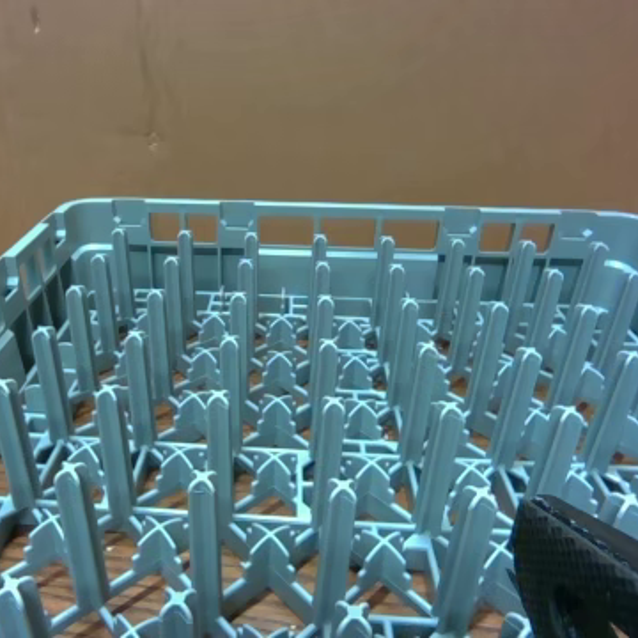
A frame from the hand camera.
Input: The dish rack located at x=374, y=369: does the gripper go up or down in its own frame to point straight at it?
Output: You'd move down.
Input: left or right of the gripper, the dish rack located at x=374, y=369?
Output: Should be right.
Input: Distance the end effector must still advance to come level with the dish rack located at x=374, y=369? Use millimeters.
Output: About 299 mm, forward only.
